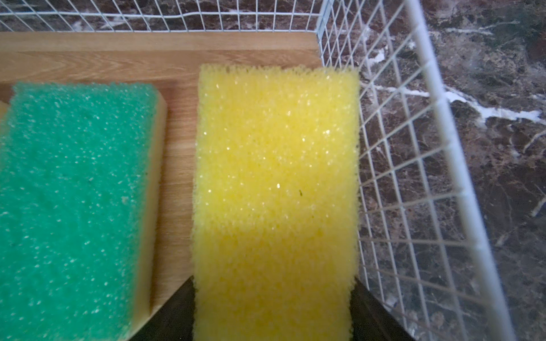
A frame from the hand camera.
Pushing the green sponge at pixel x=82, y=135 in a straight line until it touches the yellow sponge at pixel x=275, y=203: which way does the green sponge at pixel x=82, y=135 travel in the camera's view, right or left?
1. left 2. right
2
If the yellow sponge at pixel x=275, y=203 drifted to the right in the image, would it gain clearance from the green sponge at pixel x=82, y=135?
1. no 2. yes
2
